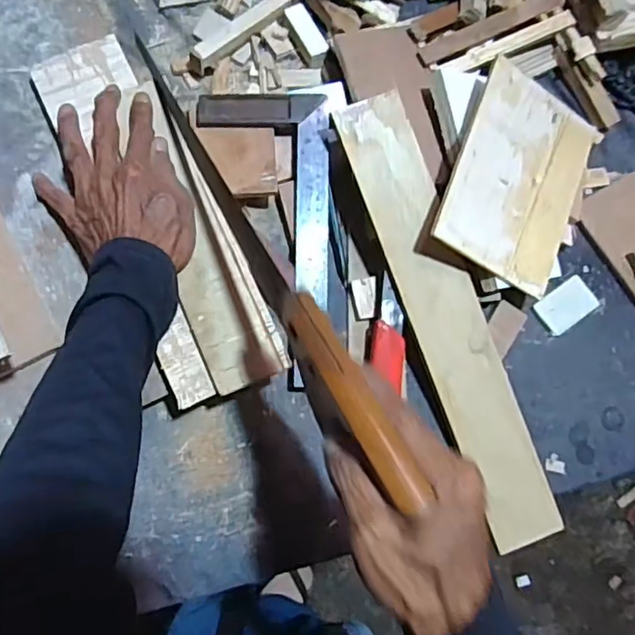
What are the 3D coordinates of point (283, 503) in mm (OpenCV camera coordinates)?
(-32, 152, 483)

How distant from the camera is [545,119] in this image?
51.7 centimetres

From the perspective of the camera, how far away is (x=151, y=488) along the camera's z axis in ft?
1.53

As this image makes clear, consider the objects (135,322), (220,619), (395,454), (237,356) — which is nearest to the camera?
(395,454)

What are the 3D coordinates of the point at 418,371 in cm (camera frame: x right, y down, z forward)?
(7.9, 4.4, 50.8)

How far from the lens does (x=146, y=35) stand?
52.8 cm

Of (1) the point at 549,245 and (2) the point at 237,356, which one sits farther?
(1) the point at 549,245

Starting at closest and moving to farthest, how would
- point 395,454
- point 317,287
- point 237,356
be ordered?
point 395,454 → point 237,356 → point 317,287

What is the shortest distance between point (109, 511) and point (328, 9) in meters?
0.47

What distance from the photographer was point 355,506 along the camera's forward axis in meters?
0.30

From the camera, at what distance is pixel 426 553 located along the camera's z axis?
0.936 ft

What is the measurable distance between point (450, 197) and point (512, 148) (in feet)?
0.26

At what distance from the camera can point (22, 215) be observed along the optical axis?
0.45 meters

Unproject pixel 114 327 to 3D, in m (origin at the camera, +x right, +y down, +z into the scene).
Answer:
(-0.133, 0.006, 0.356)

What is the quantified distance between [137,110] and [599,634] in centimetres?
133.7

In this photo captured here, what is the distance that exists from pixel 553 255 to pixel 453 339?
0.374ft

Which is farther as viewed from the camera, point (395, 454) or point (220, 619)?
point (220, 619)

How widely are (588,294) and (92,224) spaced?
0.43 m

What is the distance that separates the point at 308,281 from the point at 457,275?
0.12 meters

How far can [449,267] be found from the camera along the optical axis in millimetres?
495

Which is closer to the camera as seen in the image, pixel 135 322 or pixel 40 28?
pixel 135 322

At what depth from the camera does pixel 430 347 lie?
49.7cm

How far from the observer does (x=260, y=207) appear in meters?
0.52
